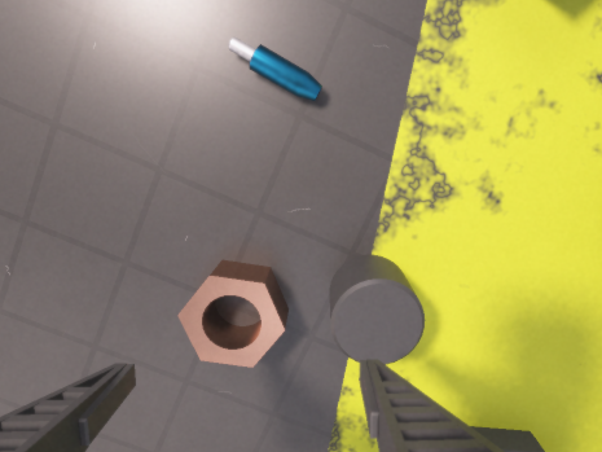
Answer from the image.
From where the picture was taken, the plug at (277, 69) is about 5.9 in away.
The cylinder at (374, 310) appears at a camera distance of 5.7 in.
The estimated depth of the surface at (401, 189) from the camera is 6.6 in.
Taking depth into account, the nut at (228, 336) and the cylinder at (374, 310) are 2.7 in apart.
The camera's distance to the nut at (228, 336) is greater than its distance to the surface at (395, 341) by 1.1 in.
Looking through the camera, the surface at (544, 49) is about 5.9 in away.
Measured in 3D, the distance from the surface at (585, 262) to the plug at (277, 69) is 6.4 in.
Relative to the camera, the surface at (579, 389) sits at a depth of 7.3 in.
